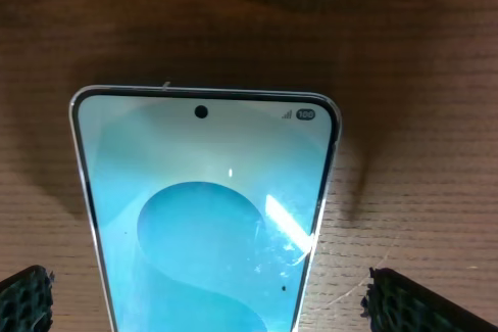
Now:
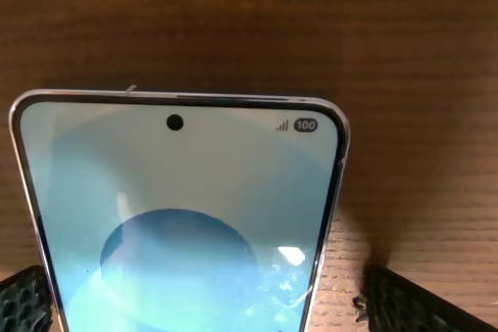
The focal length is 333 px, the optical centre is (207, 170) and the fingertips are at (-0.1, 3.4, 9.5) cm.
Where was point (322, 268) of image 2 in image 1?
[320, 234]
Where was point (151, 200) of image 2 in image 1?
[180, 174]
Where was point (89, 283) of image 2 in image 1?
[126, 242]
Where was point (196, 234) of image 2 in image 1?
[215, 203]
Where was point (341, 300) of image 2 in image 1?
[337, 263]
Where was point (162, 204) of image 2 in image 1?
[189, 177]
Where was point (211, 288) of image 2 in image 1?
[225, 247]
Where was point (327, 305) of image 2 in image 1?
[324, 267]
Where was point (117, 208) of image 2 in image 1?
[152, 181]
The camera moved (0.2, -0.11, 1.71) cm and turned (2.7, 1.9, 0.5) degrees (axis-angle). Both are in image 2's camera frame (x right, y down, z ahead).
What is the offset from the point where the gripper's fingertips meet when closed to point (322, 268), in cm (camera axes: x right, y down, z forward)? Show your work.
Match in image 1: (320, 234)
Lens distortion: small
Without the rotation = (320, 234) rotated by (-2.7, -1.9, -0.5) degrees = (310, 249)
Disparity in y = 249 − 268 = -19 px
Pixels from centre = 249 − 170 = 79 px
Depth = (focal length × move down − pixels from centre × move ahead) / disparity = (333 × (-0.11) − 79 × 1.71) / (-19) = (-36.63 − 135.09) / (-19) = -171.72 / (-19) = 9.0 cm
Right of the camera = (x − centre x) × depth / focal length = (322 − 207) × 9.0 / 333 = 3.1 cm
Down from the camera = (y − centre y) × depth / focal length = (268 − 170) × 9.0 / 333 = 2.6 cm
Offset = (right, down, depth) − fingertips = (3.1, 2.6, 9.0) − (-0.1, 3.4, 9.5) = (3.2, -0.8, -0.5) cm
Between the fingers? maybe
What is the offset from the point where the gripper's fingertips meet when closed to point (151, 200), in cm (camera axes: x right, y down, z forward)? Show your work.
Match in image 1: (180, 174)
Lens distortion: small
Without the rotation = (180, 174) rotated by (-2.7, -1.9, -0.5) degrees = (169, 190)
Disparity in x = 169 − 151 = 18 px
Pixels from centre = 169 − 207 = -38 px
Depth = (focal length × move right − pixels from centre × move ahead) / disparity = (333 × 0.2 − (-38) × 1.71) / 18 = (66.6 − (-64.98)) / 18 = 131.58 / 18 = 7.3 cm
Right of the camera = (x − centre x) × depth / focal length = (151 − 207) × 7.3 / 333 = -1.2 cm
Down from the camera = (y − centre y) × depth / focal length = (200 − 170) × 7.3 / 333 = 0.7 cm
Offset = (right, down, depth) − fingertips = (-1.2, 0.7, 7.3) − (-0.1, 3.4, 9.5) = (-1.1, -2.7, -2.2) cm
Between the fingers? no
